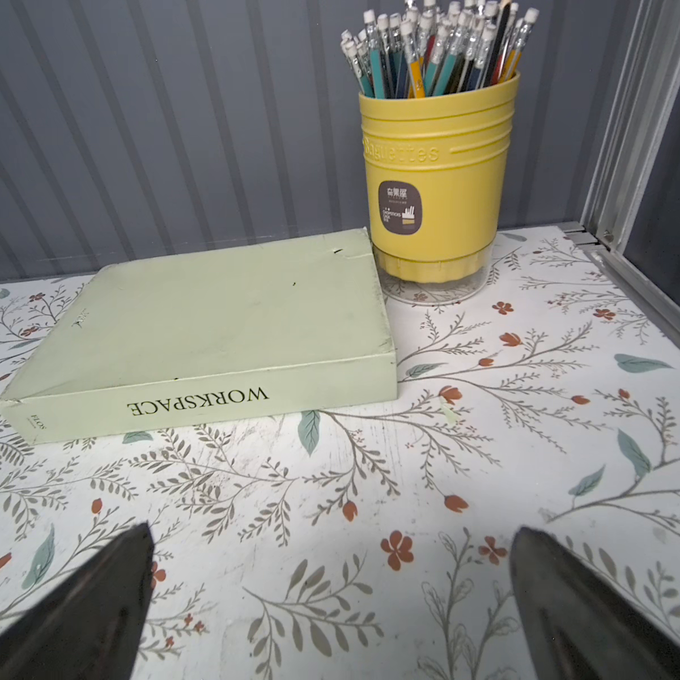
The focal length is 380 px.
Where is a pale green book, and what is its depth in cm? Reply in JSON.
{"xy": [249, 331], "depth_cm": 28.4}
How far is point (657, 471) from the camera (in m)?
0.21
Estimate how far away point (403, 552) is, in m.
0.19
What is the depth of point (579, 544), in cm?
18.7
